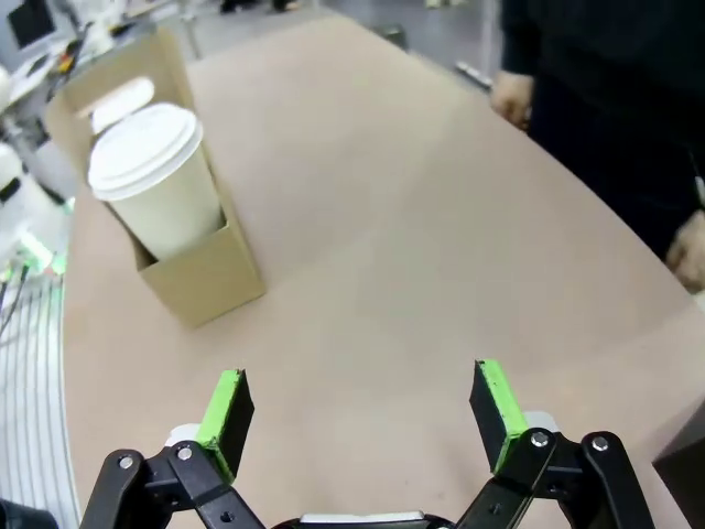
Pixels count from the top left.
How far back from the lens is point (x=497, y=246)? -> About 36.0 centimetres.
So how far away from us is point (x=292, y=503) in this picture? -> About 25.4 centimetres.
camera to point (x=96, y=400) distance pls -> About 31.7 centimetres.
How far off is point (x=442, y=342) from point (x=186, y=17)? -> About 209.2 centimetres.
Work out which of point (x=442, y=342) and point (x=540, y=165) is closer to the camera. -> Point (x=442, y=342).
